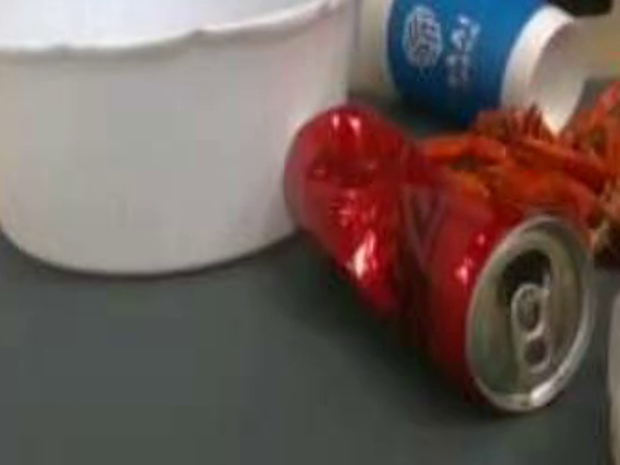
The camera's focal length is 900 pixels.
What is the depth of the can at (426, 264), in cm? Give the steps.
Actual size ≈ 5.5 cm
Edges: (380, 316), (486, 198)
Size in pixels = √((486 - 380)² + (316 - 198)²) = 159 px
Distance = focal length × actual size / size in pixels = 900 × 5.5 / 159 = 31.1 cm
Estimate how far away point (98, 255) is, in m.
0.414
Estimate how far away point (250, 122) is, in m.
0.392
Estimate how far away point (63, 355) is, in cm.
37.0
